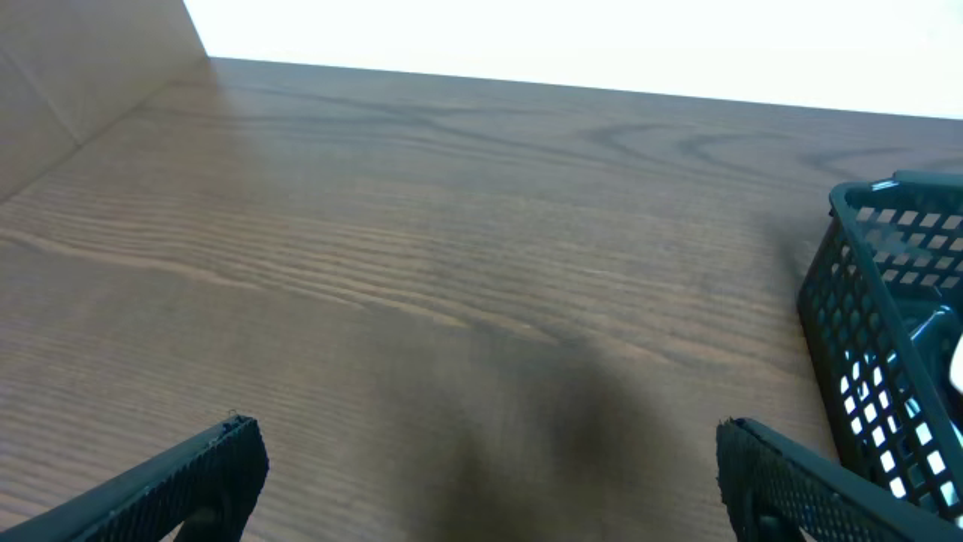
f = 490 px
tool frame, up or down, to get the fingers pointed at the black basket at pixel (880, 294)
In gripper coordinates, the vertical direction toward the black basket at pixel (880, 294) is down.
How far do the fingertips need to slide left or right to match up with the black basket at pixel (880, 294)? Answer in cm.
Maybe 19.5 centimetres to the right.
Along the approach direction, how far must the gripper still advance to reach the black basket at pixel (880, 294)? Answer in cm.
The black basket at pixel (880, 294) is 13.8 centimetres ahead.
